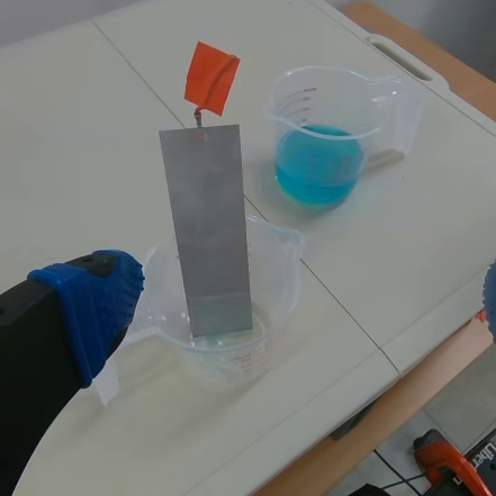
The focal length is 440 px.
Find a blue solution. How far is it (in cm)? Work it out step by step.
Position in the image: (317, 169)
Edges: (277, 163), (358, 176)
Size in pixels = √((358 − 277)² + (176 − 163)²) = 82 px
Physical size ≈ 7.0 cm
Depth = focal length × physical size ÷ size in pixels = 440 × 7.0 ÷ 82 = 37.6 cm
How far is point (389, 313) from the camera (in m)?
0.334
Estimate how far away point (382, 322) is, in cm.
32.9
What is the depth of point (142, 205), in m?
0.379
